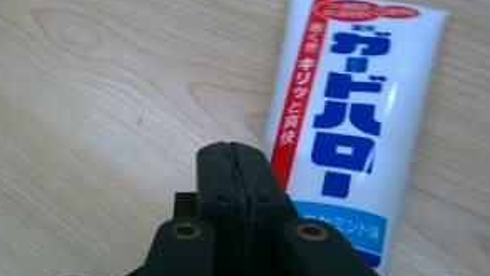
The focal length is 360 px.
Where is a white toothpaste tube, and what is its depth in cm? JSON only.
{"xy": [360, 40], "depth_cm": 13.3}
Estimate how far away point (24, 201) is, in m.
0.153
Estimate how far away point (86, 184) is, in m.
0.150
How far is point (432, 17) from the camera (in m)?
0.135
